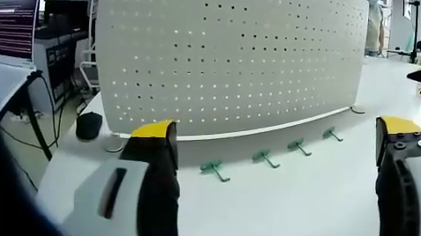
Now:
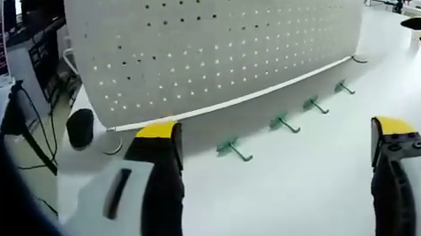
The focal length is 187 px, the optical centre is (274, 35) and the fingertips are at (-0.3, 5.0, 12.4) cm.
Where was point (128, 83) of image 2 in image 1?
[138, 100]
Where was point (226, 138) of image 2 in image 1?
[211, 160]
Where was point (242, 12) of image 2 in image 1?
[250, 60]
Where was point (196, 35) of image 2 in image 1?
[204, 73]
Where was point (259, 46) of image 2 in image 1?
[262, 89]
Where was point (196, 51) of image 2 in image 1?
[200, 86]
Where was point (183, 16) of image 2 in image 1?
[196, 54]
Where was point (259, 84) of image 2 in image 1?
[250, 124]
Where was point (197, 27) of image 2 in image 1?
[206, 66]
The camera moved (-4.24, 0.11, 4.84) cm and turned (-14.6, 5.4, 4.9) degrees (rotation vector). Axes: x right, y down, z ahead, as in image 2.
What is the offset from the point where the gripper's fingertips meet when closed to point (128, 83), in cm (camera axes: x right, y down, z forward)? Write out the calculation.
In image 1: (138, 100)
Lens distortion: too large to triangulate
Estimated depth ≈ 21.6 cm
Right of the camera ≈ -22.6 cm
Down from the camera ≈ 7.4 cm
From the fingertips = (right, down, depth) - fingertips = (-22.6, 7.4, 21.6) - (-0.3, 5.0, 12.4) = (-22.3, 2.4, 9.2) cm
Between the fingers? no
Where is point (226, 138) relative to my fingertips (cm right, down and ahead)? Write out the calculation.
In image 1: (211, 160)
Lens distortion: too large to triangulate
Estimated depth ≈ 25.9 cm
Right of the camera ≈ -7.7 cm
Down from the camera ≈ 16.6 cm
From the fingertips = (right, down, depth) - fingertips = (-7.7, 16.6, 25.9) - (-0.3, 5.0, 12.4) = (-7.4, 11.6, 13.5) cm
Between the fingers? no
